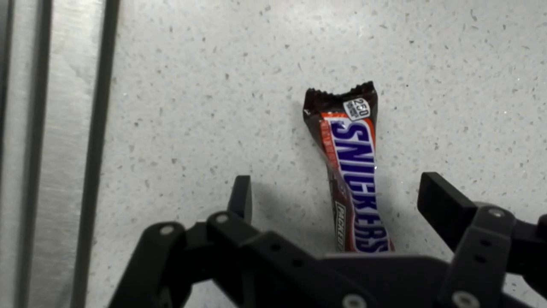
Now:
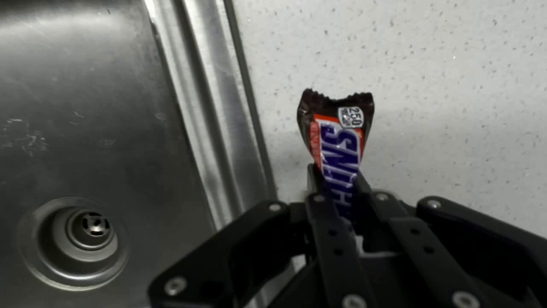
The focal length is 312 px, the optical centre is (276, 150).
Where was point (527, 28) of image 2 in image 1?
[470, 168]
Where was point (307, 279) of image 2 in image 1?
on the gripper
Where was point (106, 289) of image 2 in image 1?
out of view
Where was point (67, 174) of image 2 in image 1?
out of view
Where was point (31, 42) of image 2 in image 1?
out of view
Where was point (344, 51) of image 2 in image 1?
[241, 107]
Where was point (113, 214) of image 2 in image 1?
out of view
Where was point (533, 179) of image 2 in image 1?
out of view
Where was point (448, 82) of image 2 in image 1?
hidden
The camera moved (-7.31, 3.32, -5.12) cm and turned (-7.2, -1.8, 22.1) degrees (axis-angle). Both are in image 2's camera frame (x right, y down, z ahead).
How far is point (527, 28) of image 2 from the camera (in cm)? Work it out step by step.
Same point in image 1: (470, 168)
Lens distortion: small
Corrected for the turn = (470, 168) rotated by (7.2, 1.8, -22.1) degrees = (471, 51)
Shift in x = 471 - 527 = -56 px
Pixels from centre = 471 - 276 = 195 px
Depth = (focal length * move right - pixels from centre * move ahead) / shift = (312 * (-7.31) - 195 * (-5.12)) / (-56) = (-2280.72 - (-998.4)) / (-56) = -1282.32 / (-56) = 22.9 cm
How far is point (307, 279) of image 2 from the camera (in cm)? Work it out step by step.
Same point in image 1: it moves with the camera, so can't triangulate
Depth ~ 8.3 cm
